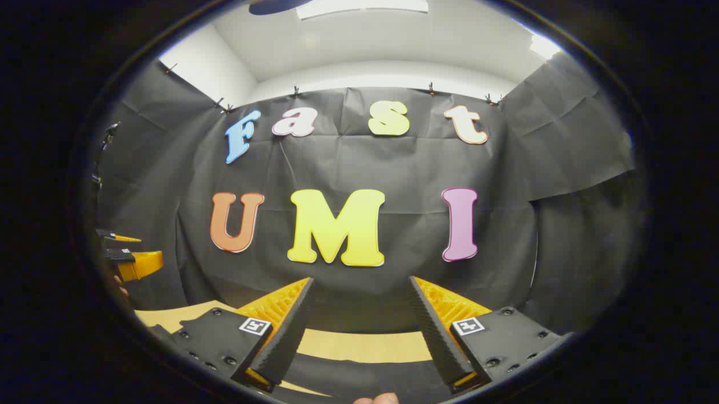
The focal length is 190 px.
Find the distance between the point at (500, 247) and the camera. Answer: 59.7 cm
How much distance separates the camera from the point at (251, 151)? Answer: 77.8 cm
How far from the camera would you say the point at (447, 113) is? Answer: 86.2 cm
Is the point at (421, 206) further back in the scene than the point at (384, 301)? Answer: Yep
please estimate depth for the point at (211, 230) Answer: 64.2 cm
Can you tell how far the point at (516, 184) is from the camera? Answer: 65.6 cm
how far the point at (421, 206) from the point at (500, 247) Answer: 42.4 cm
